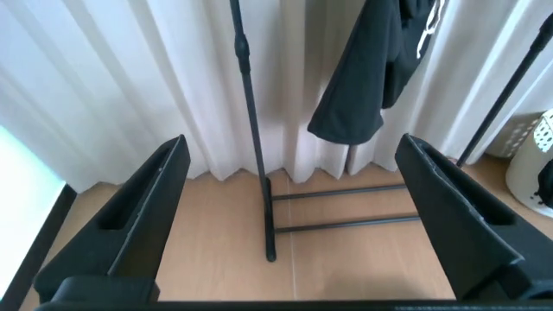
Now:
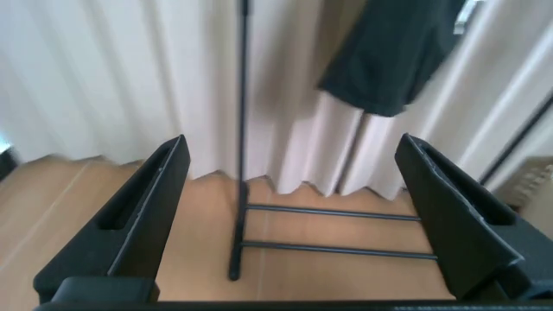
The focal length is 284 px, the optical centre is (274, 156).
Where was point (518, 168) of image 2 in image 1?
[507, 126]
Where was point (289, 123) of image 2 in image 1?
[295, 125]
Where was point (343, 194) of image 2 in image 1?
[352, 174]
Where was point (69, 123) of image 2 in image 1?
[111, 156]
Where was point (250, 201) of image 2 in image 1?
[273, 193]
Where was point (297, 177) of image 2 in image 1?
[310, 166]
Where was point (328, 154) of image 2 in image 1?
[333, 144]
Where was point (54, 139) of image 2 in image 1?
[101, 170]
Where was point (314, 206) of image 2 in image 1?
[329, 189]
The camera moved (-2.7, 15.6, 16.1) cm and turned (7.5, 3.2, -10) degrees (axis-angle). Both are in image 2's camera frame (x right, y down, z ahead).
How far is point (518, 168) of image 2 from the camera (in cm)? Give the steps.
Match in image 1: (507, 126)
Lens distortion: small
With the camera's turn undone = (507, 126) rotated by (-7.5, -3.2, 10) degrees = (481, 202)
Shift in x = 481 - 518 = -37 px
Pixels from centre = 481 - 274 = 207 px
Depth = (focal length * move right - pixels from centre * move ahead) / shift = (284 * (-2.7) - 207 * 16.1) / (-37) = (-766.8 - 3332.7) / (-37) = -4099.5 / (-37) = 110.8 cm
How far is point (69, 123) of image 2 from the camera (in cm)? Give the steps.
Match in image 1: (111, 156)
Lens distortion: small
With the camera's turn undone = (111, 156) rotated by (-7.5, -3.2, 10) degrees = (88, 163)
Shift in y = 163 - 123 = 40 px
Pixels from centre = 163 - 156 = 7 px
Depth = (focal length * move down - pixels from centre * move ahead) / shift = (284 * 15.6 - 7 * 16.1) / 40 = (4430.4 - 112.7) / 40 = 4317.7 / 40 = 107.9 cm
